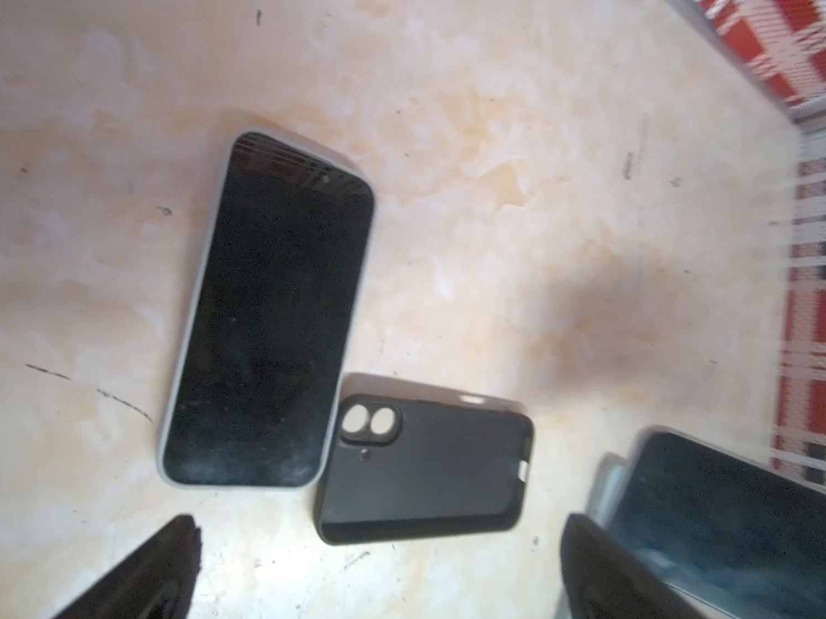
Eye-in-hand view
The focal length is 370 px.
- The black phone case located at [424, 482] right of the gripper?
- Yes.
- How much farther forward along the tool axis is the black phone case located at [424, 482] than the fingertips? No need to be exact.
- 10 centimeters.
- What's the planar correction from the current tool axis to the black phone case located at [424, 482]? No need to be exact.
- Right by 3 centimeters; down by 9 centimeters.
